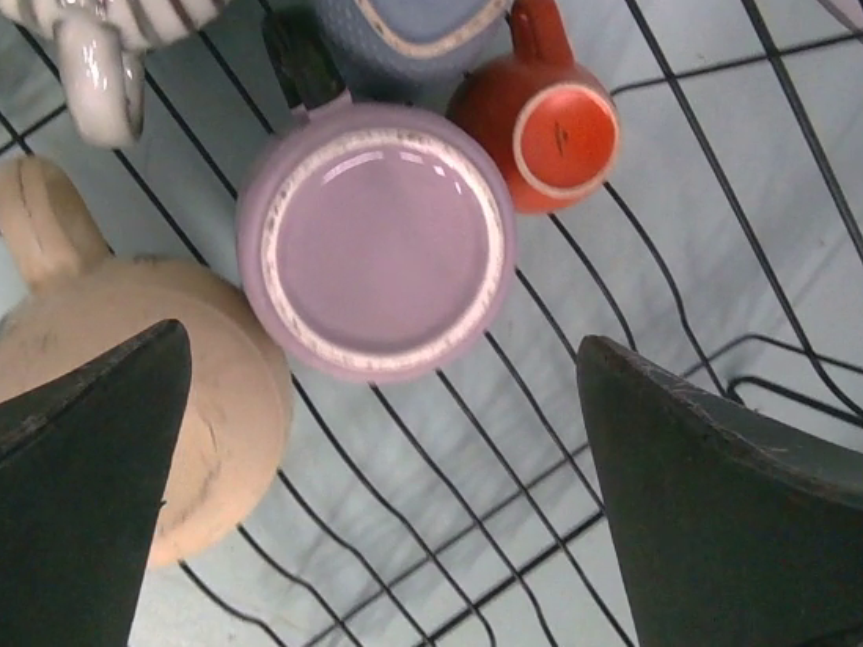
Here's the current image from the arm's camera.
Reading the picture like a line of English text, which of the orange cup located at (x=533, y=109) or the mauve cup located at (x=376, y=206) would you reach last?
the orange cup
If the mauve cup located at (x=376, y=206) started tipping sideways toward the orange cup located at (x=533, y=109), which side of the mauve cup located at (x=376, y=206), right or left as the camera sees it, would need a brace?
right
